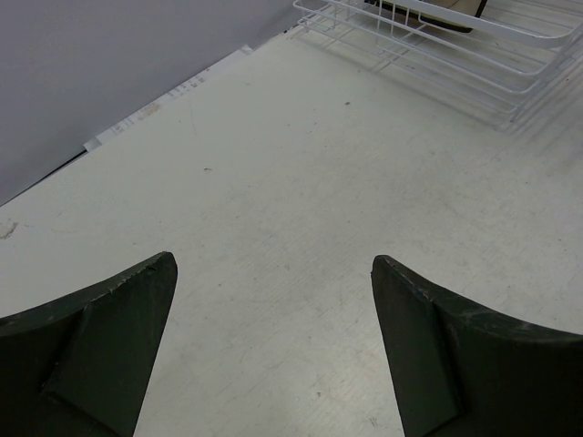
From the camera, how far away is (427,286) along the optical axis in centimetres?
10.3

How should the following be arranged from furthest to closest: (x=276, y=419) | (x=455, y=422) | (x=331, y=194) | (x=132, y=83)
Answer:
1. (x=132, y=83)
2. (x=331, y=194)
3. (x=276, y=419)
4. (x=455, y=422)

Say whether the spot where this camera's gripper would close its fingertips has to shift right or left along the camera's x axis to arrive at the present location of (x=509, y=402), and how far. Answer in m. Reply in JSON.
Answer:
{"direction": "right", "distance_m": 0.044}

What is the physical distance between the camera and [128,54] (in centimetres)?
52.1

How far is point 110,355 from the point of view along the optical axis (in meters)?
0.097

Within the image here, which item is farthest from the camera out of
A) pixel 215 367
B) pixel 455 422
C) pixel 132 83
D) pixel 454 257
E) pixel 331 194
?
pixel 132 83

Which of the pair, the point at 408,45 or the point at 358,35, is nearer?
the point at 408,45

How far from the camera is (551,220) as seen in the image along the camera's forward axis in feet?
1.102

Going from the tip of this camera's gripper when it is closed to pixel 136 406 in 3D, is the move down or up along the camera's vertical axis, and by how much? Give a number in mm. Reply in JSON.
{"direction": "down", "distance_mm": 42}

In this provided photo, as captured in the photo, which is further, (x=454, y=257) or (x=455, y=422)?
(x=454, y=257)

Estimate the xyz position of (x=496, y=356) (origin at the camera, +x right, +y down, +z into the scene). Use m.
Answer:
(0.036, 0.023, 0.060)

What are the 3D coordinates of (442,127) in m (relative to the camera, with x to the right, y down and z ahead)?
(0.190, -0.114, 0.428)

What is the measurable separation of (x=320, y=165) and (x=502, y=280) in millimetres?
222

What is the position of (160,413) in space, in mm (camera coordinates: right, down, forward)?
(-104, 160, 296)

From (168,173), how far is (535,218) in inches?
16.26

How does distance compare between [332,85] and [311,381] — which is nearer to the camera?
[311,381]

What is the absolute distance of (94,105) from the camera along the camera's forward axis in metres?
0.530

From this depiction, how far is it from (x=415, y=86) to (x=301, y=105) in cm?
15.7

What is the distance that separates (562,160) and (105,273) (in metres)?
0.502

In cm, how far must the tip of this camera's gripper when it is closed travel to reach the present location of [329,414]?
18.7

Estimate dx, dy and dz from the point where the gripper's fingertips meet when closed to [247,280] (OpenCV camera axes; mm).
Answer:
(-31, 41, 204)

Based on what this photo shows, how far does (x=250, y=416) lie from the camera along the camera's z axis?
0.284 metres

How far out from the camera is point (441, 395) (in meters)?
0.082

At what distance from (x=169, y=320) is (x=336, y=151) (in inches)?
10.46

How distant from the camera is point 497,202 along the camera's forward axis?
357 millimetres

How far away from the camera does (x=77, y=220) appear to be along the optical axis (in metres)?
0.441

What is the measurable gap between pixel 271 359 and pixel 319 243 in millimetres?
122
